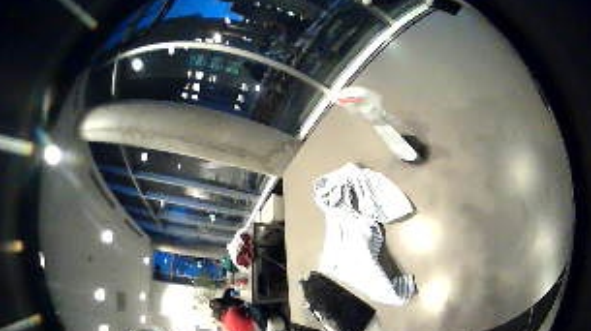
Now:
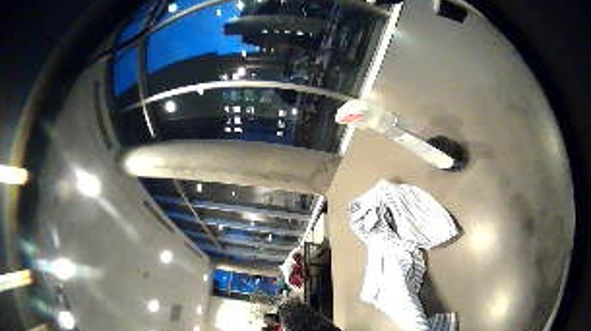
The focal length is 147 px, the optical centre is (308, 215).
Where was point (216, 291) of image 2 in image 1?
[157, 275]
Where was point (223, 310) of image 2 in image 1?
[167, 296]
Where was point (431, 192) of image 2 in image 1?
[391, 177]
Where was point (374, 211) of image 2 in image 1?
[339, 189]
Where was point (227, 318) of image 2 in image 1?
[172, 304]
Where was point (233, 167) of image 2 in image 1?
[189, 136]
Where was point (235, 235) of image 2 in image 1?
[177, 212]
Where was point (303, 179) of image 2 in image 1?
[258, 156]
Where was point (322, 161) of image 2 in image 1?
[281, 141]
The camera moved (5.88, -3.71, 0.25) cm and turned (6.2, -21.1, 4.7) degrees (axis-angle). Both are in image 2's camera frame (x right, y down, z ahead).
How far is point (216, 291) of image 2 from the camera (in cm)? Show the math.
Match in image 1: (157, 275)
Lens distortion: too large to triangulate
Depth ≈ 559.6 cm
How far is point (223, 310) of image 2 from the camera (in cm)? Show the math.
Match in image 1: (167, 296)
Lens distortion: too large to triangulate
Depth ≈ 502.9 cm
